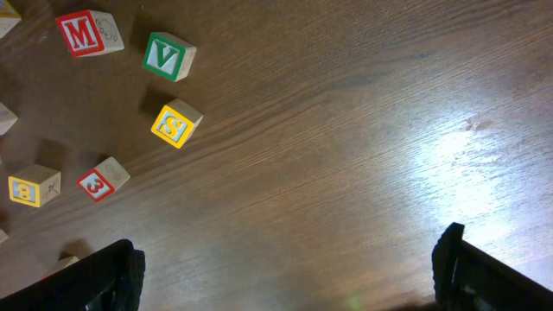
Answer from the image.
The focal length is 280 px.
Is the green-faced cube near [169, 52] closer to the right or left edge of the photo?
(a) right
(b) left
b
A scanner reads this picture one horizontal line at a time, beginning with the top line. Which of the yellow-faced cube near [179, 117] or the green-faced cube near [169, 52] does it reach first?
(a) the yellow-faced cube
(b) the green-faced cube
b
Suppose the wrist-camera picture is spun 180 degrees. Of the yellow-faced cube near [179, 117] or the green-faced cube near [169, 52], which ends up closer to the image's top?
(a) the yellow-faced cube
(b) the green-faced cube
a
